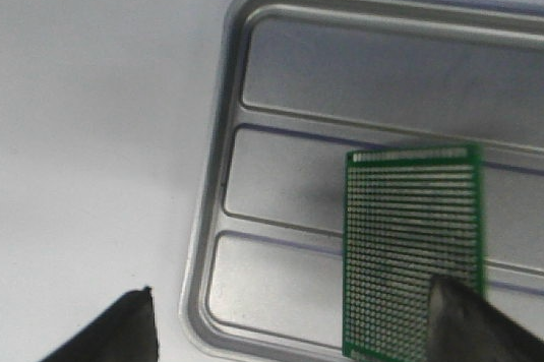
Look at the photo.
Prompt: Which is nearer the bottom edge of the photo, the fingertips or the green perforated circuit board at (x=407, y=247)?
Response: The fingertips are nearer the bottom of the photo than the green perforated circuit board at (x=407, y=247).

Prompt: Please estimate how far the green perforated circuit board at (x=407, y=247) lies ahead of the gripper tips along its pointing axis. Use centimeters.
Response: Close to 6.4 cm.

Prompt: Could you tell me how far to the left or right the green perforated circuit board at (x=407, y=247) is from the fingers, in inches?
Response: Probably 1.7 in right.

